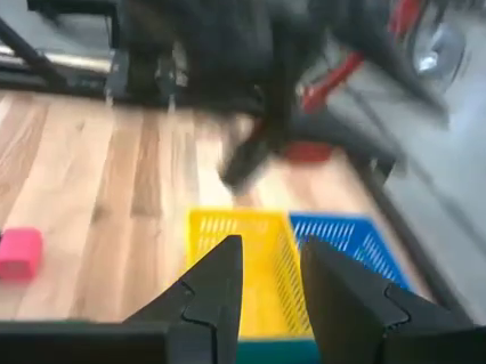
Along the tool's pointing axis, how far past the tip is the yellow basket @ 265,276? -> Still 256 millimeters.
